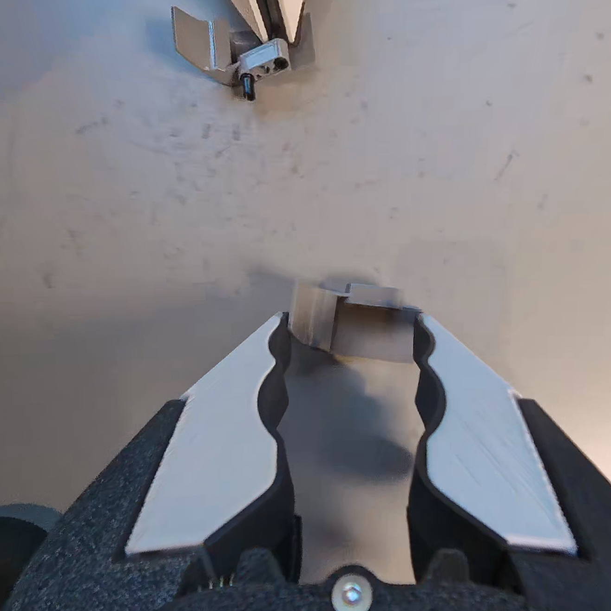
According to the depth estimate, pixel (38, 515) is 16.5 centimeters from the camera.
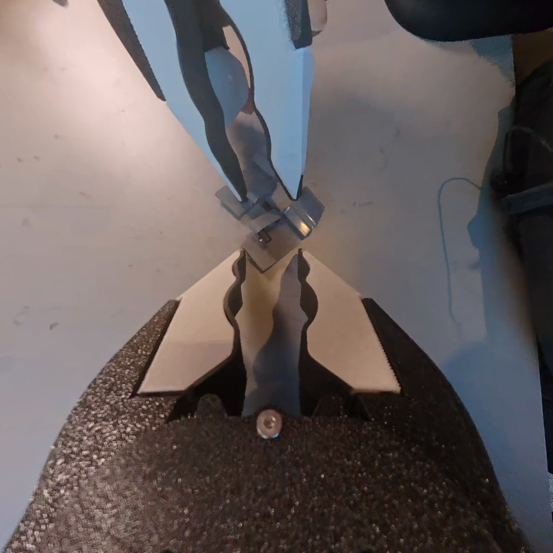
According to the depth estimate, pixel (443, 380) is 6.5 centimeters from the camera.
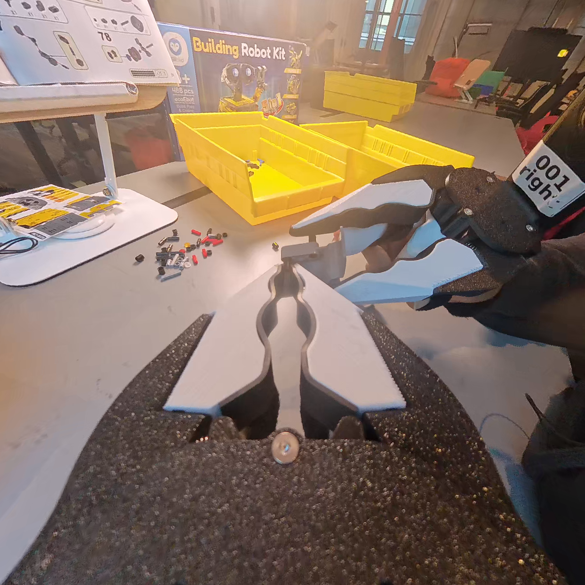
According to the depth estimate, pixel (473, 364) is 26.2 centimeters from the camera.
